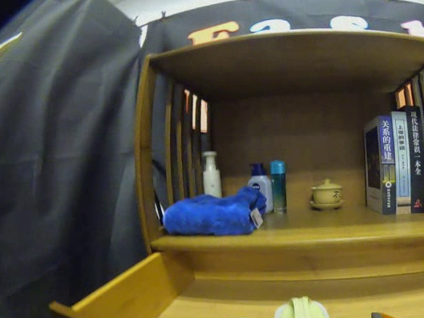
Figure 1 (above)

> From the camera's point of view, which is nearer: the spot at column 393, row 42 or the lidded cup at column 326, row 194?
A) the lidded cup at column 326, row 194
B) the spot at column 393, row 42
B)
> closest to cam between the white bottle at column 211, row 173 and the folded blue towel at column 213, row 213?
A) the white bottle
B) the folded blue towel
B)
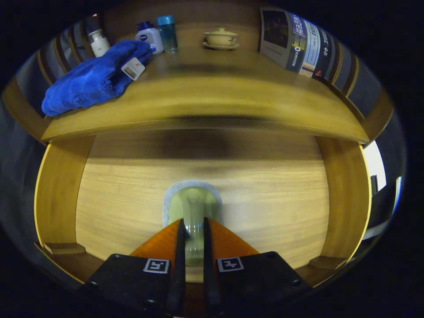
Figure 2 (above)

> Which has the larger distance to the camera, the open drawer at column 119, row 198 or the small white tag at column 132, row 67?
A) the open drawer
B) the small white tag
A)
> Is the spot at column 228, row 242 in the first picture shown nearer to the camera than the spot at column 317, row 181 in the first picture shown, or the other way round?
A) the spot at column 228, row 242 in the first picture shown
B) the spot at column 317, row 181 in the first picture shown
A)
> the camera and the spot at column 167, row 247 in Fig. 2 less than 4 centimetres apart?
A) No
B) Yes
A)
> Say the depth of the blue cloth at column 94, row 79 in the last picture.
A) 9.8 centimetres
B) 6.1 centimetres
A)
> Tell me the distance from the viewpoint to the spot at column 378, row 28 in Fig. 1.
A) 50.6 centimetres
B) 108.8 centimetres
B)
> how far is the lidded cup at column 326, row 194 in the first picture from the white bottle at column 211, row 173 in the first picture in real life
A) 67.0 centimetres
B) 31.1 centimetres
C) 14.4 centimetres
B)
